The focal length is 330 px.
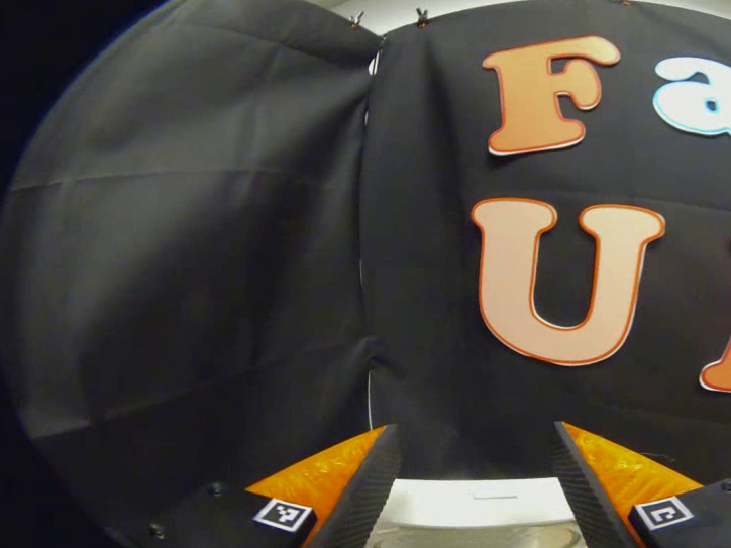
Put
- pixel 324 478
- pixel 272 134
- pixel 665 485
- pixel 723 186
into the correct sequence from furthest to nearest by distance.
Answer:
pixel 272 134 → pixel 723 186 → pixel 324 478 → pixel 665 485

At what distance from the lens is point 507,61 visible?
526mm

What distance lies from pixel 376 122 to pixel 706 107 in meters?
0.74

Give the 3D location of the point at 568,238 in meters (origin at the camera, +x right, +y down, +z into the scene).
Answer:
(0.324, -0.073, 0.446)

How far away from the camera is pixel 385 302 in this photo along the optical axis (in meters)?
0.78

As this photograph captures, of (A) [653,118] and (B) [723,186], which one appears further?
(A) [653,118]

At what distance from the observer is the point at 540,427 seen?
480 mm

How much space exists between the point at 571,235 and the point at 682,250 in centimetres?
18.7

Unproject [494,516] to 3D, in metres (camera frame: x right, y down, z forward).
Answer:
(0.062, 0.165, 0.130)

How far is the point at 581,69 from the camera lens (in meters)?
0.40

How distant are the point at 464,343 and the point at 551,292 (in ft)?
0.82

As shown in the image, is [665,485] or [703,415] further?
[703,415]

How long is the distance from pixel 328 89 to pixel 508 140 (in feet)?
1.55

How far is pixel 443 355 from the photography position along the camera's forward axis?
69.9cm

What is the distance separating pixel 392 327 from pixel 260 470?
50.6cm

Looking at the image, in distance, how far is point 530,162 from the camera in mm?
498

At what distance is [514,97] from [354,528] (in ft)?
2.40

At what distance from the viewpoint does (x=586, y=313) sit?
0.42 meters

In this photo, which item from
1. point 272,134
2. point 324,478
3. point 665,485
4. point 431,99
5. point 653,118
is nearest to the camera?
point 665,485

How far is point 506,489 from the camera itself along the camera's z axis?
149 millimetres

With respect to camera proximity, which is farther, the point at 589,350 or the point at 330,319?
the point at 330,319

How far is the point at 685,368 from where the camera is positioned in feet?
0.90

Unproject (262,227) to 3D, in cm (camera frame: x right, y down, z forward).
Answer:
(-20.3, -10.0, 59.6)
